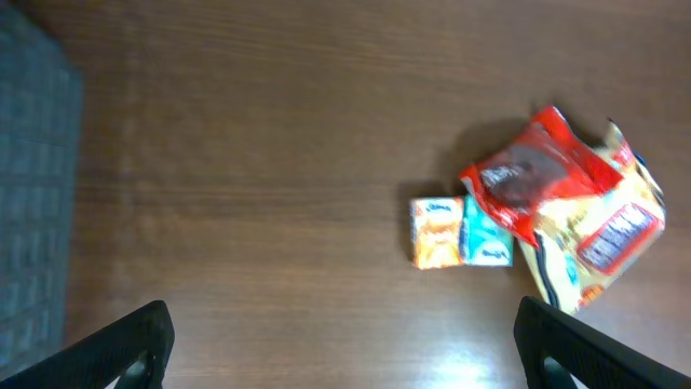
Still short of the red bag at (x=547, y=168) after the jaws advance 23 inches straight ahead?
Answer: Nope.
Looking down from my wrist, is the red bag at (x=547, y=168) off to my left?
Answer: Nope.
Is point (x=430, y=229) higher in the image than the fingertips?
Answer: Yep.
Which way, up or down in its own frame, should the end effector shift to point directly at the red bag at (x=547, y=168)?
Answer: Down.
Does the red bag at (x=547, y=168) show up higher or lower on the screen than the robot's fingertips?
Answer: Higher.
